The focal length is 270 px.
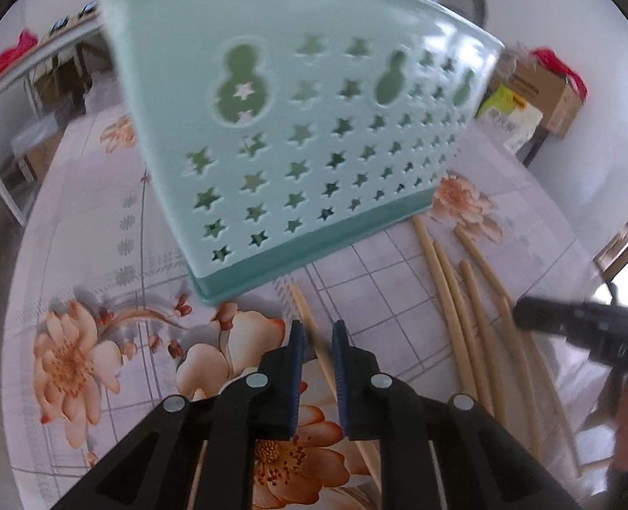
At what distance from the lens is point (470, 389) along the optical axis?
0.115 m

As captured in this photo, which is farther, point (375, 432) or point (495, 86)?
point (495, 86)

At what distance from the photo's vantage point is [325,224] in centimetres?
14.1

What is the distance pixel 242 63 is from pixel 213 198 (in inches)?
1.87

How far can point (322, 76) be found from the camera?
68 millimetres

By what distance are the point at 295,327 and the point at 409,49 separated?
12.2 centimetres

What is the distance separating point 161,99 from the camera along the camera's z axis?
4.8 cm

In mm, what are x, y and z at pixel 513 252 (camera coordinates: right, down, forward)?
(175, -4, 186)

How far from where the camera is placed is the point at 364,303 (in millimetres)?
144

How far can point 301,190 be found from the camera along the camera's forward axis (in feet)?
0.365

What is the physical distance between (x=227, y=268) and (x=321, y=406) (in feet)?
0.257

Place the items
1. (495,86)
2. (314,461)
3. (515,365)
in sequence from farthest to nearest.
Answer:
(495,86) > (515,365) > (314,461)

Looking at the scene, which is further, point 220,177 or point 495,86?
point 495,86

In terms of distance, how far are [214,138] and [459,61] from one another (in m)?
0.113

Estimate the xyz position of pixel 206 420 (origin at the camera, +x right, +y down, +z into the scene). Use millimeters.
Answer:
(-32, 48, 62)

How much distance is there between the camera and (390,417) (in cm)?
5.9

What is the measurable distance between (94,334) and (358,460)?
157 mm

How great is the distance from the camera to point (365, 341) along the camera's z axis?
0.430ft

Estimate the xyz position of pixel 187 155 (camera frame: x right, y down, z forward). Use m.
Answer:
(-0.036, -0.029, 0.066)

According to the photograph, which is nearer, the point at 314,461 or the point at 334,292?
the point at 314,461

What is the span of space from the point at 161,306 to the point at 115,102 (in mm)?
401

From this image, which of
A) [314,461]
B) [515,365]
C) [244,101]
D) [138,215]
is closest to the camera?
[244,101]

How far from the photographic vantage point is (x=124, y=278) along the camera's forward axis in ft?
0.442
